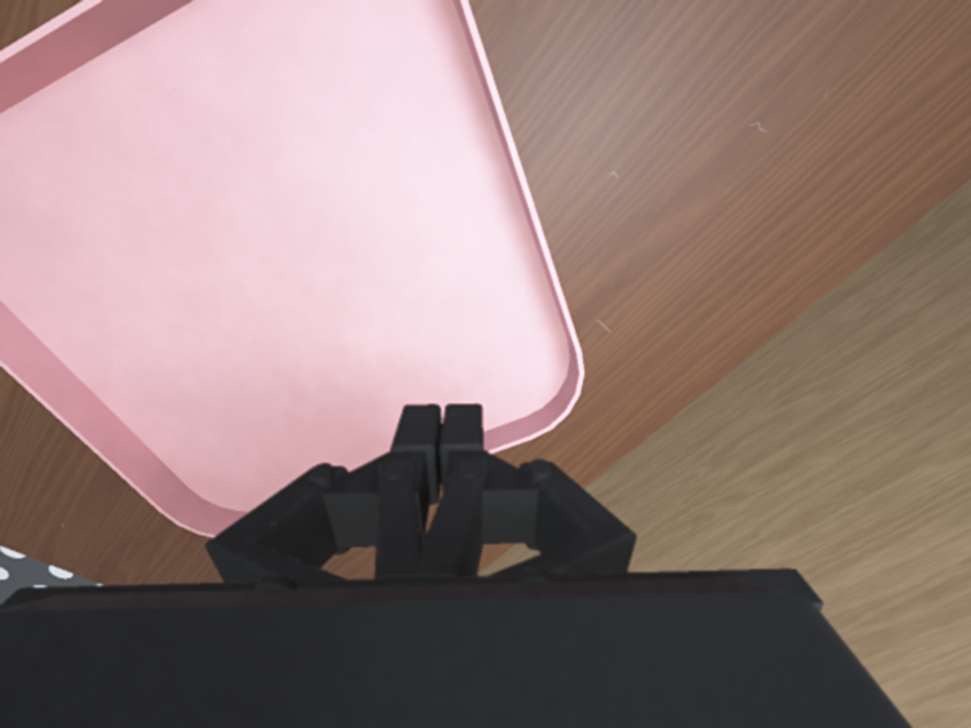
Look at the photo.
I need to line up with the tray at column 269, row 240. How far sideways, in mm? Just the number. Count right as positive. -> -80
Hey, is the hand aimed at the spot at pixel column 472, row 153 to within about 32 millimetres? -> No
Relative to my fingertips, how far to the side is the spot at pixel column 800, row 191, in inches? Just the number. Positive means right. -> +6.0
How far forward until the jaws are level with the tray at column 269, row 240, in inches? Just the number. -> 3.2
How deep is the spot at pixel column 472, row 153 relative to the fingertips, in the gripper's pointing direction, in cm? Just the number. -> 8.5
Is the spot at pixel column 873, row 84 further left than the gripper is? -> No
